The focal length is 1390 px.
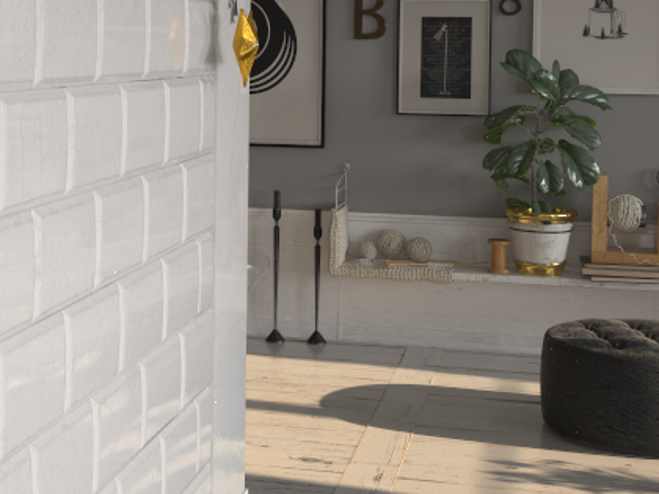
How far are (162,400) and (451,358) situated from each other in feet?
14.5

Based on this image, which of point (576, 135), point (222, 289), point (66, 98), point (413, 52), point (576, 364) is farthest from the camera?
point (413, 52)

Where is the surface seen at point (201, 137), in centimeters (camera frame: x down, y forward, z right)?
(-16, 205, -19)

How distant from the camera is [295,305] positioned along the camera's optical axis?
655 cm

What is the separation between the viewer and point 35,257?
140 centimetres

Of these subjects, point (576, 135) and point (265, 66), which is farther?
point (265, 66)

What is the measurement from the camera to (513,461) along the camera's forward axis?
477 cm

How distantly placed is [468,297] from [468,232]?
0.29 m

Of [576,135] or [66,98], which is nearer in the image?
[66,98]

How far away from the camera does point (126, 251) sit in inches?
66.7

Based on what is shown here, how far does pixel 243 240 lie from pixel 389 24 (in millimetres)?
4092

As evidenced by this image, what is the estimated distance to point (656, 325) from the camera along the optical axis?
5339mm

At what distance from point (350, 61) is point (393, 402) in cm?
169

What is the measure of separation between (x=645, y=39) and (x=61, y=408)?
5.02 metres

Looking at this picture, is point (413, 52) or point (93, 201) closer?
point (93, 201)

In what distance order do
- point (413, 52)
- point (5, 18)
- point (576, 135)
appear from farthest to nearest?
point (413, 52), point (576, 135), point (5, 18)

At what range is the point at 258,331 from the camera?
6.58 m

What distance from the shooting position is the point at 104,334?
162 cm

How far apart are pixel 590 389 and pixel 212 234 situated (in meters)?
2.97

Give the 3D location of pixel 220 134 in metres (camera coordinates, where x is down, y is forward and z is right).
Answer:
(-0.18, 2.16, -0.17)

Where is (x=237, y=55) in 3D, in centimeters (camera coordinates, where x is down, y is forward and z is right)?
(-28, 201, -13)

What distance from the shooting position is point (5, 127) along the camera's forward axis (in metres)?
1.29

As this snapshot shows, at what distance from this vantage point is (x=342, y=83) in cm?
637
